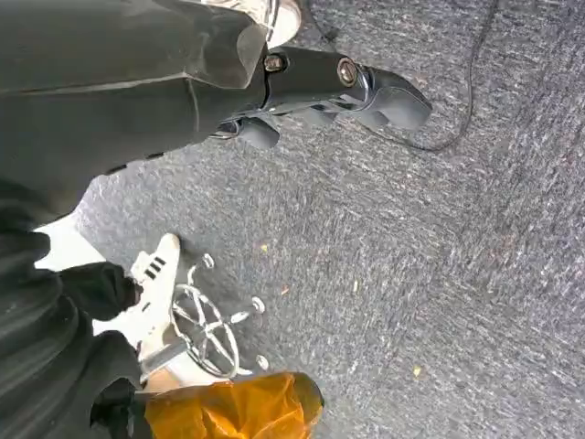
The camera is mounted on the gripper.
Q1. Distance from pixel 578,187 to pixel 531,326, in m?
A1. 0.262 m.

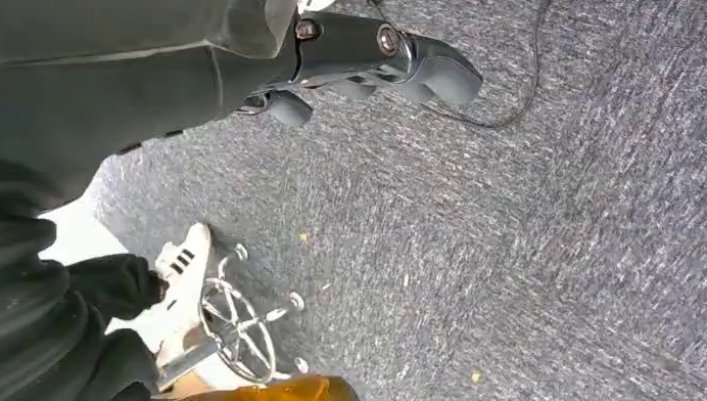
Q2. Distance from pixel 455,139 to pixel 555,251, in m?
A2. 0.234 m.

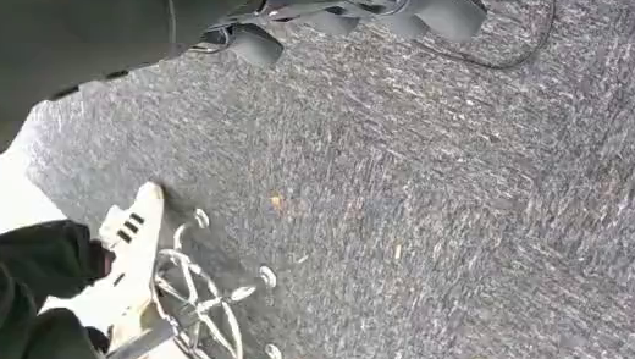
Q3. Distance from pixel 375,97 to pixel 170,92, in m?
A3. 0.548 m.

